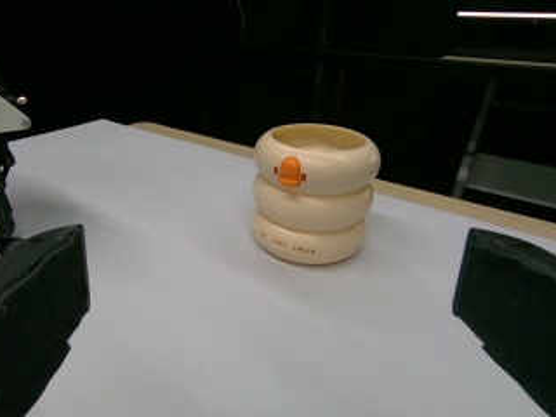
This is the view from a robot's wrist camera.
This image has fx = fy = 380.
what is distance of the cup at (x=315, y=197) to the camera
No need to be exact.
Around 11 in
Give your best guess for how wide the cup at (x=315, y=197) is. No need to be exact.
Around 4 in
